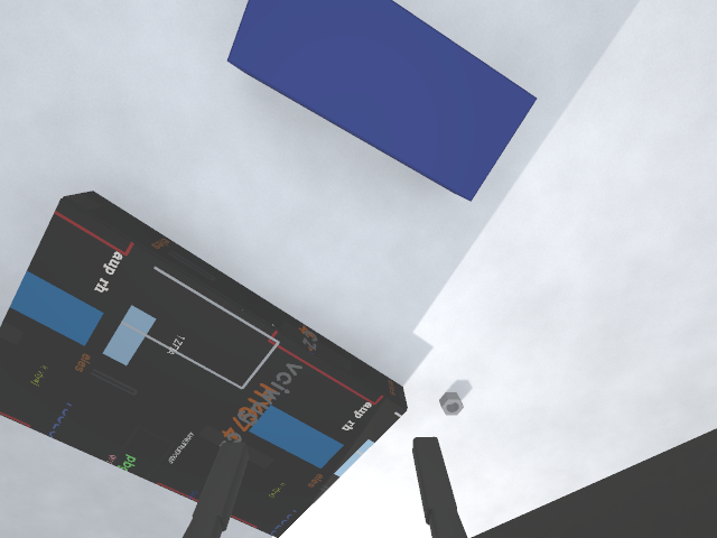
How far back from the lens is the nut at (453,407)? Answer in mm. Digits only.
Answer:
225
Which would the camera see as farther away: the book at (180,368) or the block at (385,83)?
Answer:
book
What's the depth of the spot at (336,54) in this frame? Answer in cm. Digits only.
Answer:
13.0
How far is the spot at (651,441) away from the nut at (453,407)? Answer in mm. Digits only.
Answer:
153
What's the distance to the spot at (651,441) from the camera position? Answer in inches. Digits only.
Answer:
9.6
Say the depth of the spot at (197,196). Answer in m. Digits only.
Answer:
0.175
